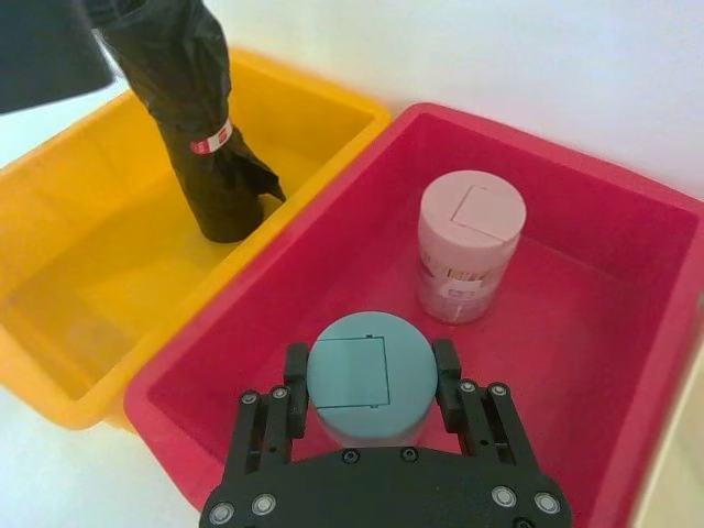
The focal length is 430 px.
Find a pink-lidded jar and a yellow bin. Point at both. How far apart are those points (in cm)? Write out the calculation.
Pink-lidded jar: pixel (473, 211), depth: about 20.4 cm
Yellow bin: pixel (108, 264), depth: about 30.0 cm
Offset in the image plane: about 23.0 cm
Depth offset = 30.0 - 20.4 = 9.6 cm
Total distance = sqrt(offset in the image plane^2 + depth offset^2) = sqrt(23.0^2 + 9.6^2) = 24.9 cm
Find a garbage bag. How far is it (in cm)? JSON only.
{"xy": [167, 44], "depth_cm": 18.5}
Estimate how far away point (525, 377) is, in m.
0.238
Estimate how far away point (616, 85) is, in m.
0.221
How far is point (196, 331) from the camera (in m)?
0.190
